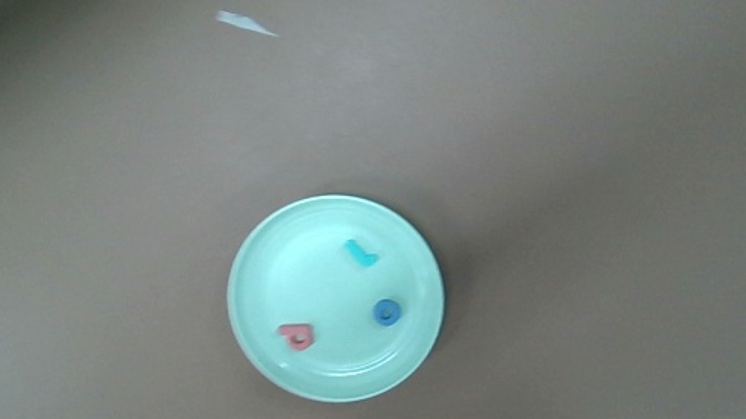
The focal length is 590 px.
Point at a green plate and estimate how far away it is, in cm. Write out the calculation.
Location: (336, 284)
Endpoints: (228, 299), (442, 299)
Size in pixels = 442 - 228 = 214 px
Real size ~ 19.8 cm
Depth = focal length * real size / size in pixels = 590 * 19.8 / 214 = 54.6 cm
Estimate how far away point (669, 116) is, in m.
0.520
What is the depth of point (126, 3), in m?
0.530
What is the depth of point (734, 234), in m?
0.534
